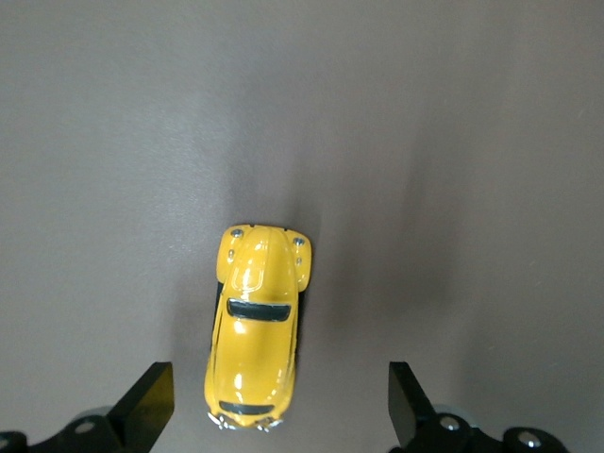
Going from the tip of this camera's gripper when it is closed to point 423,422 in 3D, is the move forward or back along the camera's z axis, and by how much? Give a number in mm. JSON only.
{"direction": "back", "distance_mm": 55}

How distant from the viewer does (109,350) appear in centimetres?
19.8

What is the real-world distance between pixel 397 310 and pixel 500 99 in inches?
5.29

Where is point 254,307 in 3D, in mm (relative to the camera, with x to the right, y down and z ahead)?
(-23, 35, 169)

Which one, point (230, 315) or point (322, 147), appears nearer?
point (230, 315)

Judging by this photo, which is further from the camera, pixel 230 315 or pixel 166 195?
pixel 166 195

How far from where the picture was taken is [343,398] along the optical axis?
0.213 m

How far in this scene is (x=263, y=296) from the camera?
170 mm

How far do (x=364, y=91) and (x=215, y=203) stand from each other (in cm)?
10.1

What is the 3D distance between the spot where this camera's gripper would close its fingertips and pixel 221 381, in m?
0.031

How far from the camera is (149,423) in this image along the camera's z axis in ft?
0.421

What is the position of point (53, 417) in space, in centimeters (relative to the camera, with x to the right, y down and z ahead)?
(-13.7, 10.2, 19.8)

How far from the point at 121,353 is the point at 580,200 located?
279 millimetres

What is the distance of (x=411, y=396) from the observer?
0.120 metres

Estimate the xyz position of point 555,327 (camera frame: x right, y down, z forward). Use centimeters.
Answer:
(15.4, 6.0, 22.2)

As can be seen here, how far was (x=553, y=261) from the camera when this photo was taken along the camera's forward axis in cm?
21.8

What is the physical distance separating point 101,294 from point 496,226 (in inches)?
8.87

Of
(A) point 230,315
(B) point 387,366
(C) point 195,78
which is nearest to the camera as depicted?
(A) point 230,315

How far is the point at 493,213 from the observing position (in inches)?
8.35

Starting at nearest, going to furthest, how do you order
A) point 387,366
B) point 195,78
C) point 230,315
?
point 230,315
point 195,78
point 387,366

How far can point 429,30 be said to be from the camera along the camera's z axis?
19.9cm

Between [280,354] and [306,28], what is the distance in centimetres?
16.7

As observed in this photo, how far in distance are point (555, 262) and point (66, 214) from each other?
27.8cm

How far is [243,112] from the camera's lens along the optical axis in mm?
194

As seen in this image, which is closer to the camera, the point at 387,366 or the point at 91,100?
the point at 91,100

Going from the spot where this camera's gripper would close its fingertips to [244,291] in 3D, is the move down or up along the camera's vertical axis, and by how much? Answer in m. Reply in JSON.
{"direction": "up", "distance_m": 0.034}

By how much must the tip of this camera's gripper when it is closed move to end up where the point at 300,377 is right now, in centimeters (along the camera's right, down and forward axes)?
(0.8, 2.2, 4.6)
